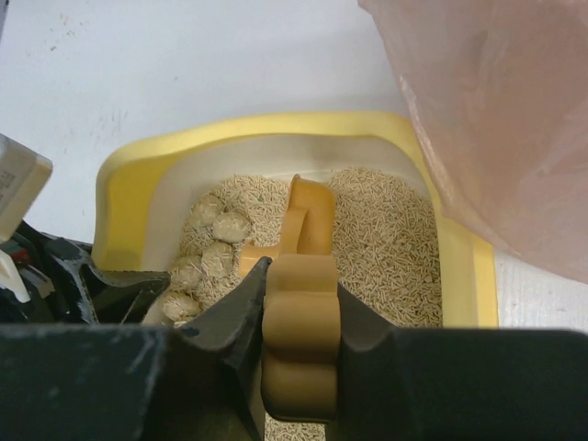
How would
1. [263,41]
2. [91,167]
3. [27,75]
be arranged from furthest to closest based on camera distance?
1. [27,75]
2. [91,167]
3. [263,41]

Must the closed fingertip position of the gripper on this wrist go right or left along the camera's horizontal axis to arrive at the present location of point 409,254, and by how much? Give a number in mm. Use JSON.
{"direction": "right", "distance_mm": 98}

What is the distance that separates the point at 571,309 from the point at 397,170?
0.562 feet

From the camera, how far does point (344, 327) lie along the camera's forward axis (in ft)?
0.262

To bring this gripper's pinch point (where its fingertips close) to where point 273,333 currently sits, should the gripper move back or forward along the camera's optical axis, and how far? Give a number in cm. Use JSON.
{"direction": "back", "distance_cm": 6.9}

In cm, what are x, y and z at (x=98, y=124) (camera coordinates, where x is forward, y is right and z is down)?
(45.6, -25.3, -12.7)

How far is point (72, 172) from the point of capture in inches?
18.09

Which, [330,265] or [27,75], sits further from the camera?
[27,75]

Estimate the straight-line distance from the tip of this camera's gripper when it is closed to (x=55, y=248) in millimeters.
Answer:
118

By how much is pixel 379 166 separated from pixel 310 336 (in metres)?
0.258

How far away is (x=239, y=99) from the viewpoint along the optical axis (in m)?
0.392

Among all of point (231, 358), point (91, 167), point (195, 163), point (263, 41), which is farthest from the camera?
point (91, 167)

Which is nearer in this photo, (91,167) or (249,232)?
(249,232)

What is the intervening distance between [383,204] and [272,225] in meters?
0.106

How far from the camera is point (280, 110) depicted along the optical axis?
0.373 m

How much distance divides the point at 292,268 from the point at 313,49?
342 mm

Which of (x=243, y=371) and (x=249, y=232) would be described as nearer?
(x=243, y=371)

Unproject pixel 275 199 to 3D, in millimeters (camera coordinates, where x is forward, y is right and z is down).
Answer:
(346, -20, -22)

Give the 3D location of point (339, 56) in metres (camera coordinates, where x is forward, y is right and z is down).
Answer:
(0.363, 0.045, -0.170)

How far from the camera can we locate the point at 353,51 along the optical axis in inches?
14.16

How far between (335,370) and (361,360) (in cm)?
3.1

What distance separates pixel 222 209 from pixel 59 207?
26.4 cm

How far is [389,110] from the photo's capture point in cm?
33.6

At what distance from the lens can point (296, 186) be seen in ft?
0.630

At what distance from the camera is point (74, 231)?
1.459ft

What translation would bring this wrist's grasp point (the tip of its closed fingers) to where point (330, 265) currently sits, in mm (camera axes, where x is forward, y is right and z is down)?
(-57, 10, -7)

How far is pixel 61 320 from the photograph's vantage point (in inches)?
7.17
